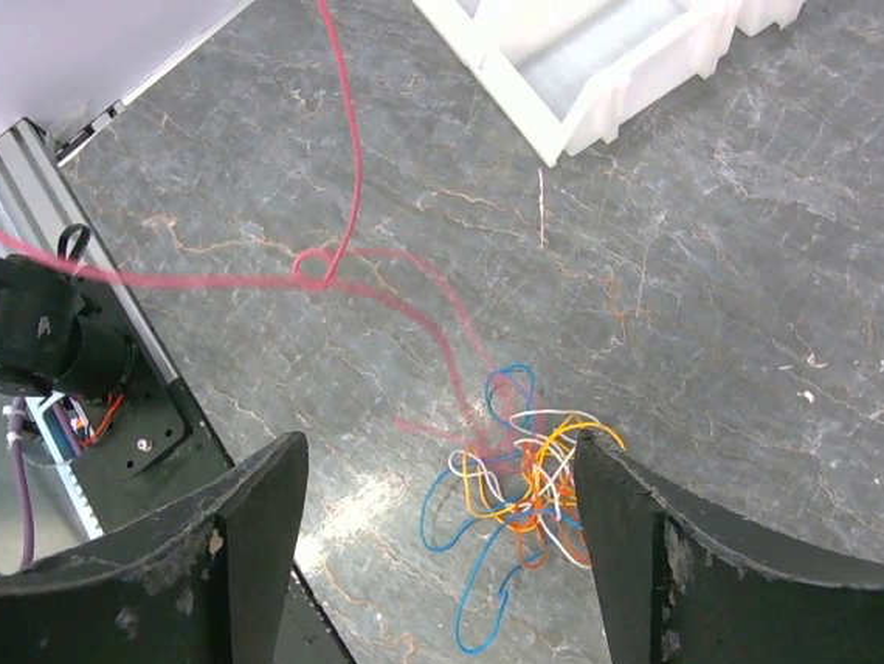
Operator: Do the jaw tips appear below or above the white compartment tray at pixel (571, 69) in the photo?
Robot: below
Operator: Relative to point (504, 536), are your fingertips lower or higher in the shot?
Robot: higher
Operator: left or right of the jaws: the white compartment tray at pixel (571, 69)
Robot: right
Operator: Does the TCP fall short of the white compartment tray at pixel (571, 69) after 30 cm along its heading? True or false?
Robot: true
